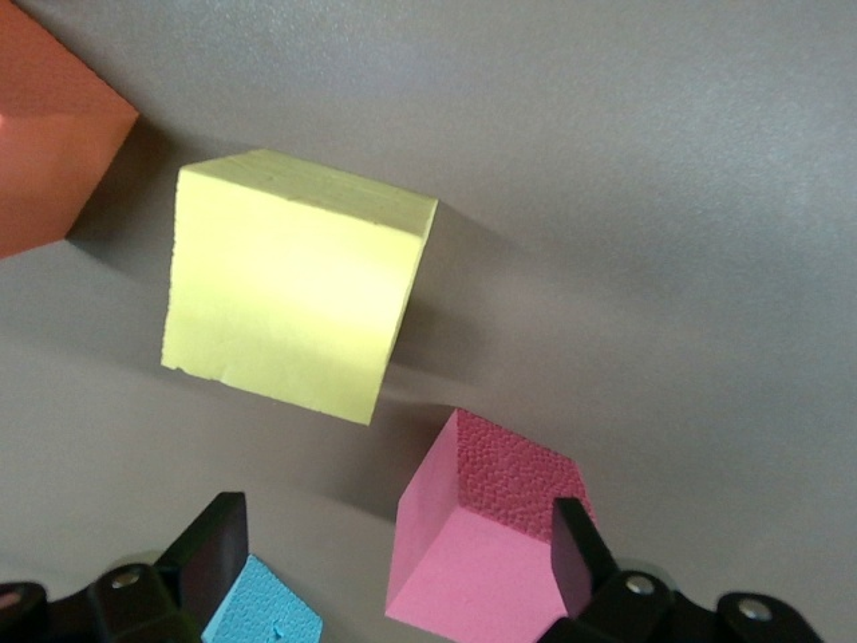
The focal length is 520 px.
**Which way in the image should the pink cube located at (472, 576) be dragged so it ends up nearer the yellow block located at (296, 253), right or left?**
left

**If you scanned the image starting at its right edge, which would you reach last, the pink cube located at (472, 576) or the yellow block located at (296, 253)?**
the yellow block

**If you swept your eyes down from the top edge of the picture, which of the pink cube located at (472, 576) or the yellow block located at (296, 253) would you come to first?**
the yellow block

